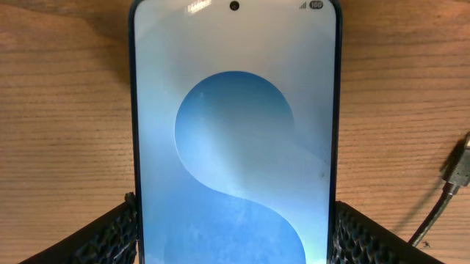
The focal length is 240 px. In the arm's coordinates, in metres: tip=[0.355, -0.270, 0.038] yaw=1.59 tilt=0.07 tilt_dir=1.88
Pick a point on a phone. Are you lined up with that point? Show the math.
Phone: at (236, 59)
Where the gripper would land: (234, 216)
Error right in the picture ≈ 0.001 m
Error up in the picture ≈ 0.060 m
Picture right, in the arm's axes = (cos(yaw), sin(yaw)) = (cos(1.59), sin(1.59)) = (-0.019, 1.000)
Picture up, in the arm's axes = (-sin(yaw), cos(yaw)) = (-1.000, -0.019)
Move = error right × picture right + error up × picture up = 0.001 × (-0.019, 1.000) + 0.060 × (-1.000, -0.019) = (-0.060, 0.000) m
New position = tip + move = (0.355, -0.270) + (-0.060, 0.000) = (0.295, -0.270) m
Length of the move = √((-0.060)² + 0.000²) = 0.060 m
Lined up (within 0.02 m)? 0.060 ≥ 0.02, so no
